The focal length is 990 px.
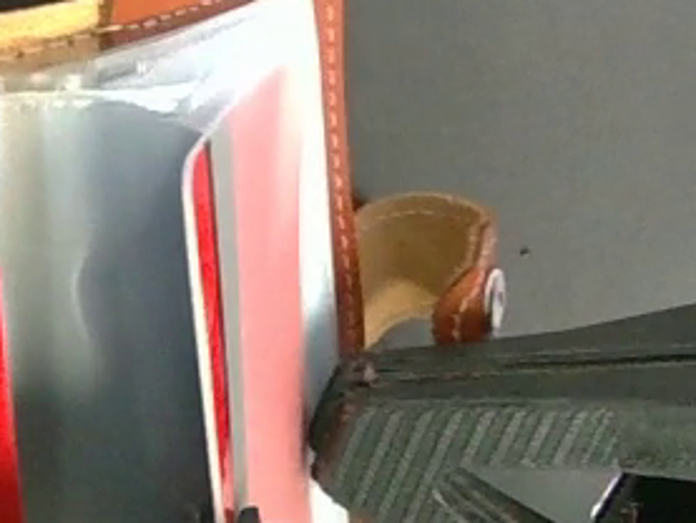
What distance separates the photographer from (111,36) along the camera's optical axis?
99mm

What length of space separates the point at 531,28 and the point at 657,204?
145mm

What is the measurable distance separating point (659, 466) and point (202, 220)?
62mm

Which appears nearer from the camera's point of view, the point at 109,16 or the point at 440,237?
the point at 109,16

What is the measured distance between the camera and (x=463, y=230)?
157 millimetres

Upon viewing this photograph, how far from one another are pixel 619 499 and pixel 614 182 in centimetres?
15.2

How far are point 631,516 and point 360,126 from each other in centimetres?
7.2

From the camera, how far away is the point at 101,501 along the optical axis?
4.19 inches

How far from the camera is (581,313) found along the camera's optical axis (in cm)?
27.5

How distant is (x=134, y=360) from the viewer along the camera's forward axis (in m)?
0.108

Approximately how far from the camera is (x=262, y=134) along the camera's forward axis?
0.402ft

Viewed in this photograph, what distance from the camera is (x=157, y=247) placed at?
109 millimetres

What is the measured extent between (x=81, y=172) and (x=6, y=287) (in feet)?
0.048

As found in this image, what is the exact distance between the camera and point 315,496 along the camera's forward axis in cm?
13.9

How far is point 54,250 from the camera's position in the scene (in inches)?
3.86

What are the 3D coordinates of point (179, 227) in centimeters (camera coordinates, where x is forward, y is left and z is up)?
(11.1, 1.9, 0.4)

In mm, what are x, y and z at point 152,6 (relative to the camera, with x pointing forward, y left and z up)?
(103, 21, 27)

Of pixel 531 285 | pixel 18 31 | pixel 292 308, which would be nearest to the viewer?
pixel 18 31

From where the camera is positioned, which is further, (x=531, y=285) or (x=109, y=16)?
(x=531, y=285)

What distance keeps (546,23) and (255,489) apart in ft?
0.491

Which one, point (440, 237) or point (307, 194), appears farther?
point (440, 237)

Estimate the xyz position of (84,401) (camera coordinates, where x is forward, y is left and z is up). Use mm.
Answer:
(103, 28, -15)

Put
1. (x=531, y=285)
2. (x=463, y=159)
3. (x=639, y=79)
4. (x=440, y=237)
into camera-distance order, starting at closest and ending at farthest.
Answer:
(x=440, y=237) → (x=463, y=159) → (x=531, y=285) → (x=639, y=79)
